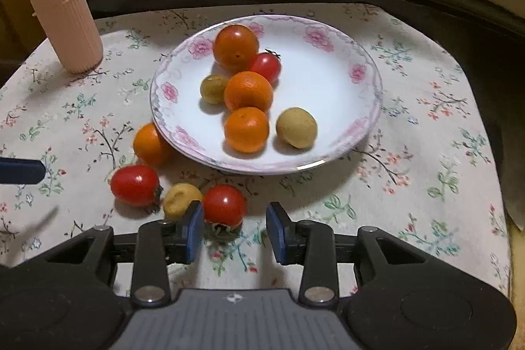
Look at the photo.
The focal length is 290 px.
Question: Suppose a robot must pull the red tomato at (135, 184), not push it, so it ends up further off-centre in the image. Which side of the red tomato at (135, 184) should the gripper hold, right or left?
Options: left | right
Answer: left

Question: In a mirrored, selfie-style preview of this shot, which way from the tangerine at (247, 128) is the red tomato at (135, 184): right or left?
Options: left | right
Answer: right

